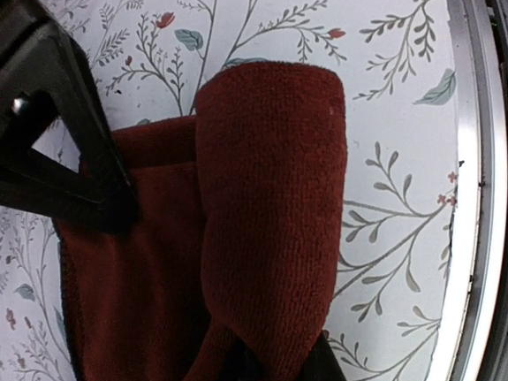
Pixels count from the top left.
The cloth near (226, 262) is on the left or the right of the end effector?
left
